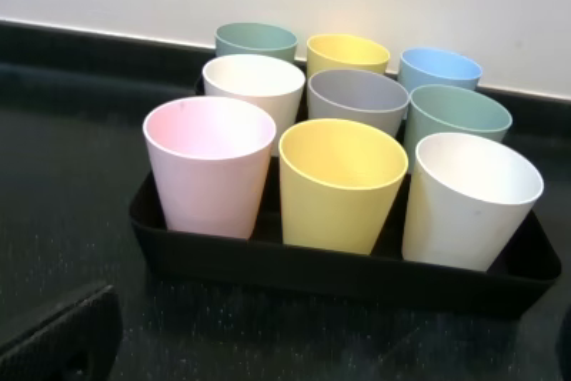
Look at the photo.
* **true width of the yellow cup seen at (343, 159):** 6.9 centimeters
* **dist the yellow cup seen at (343, 159) to the tray seen at (257, 261):** 9.4 centimeters
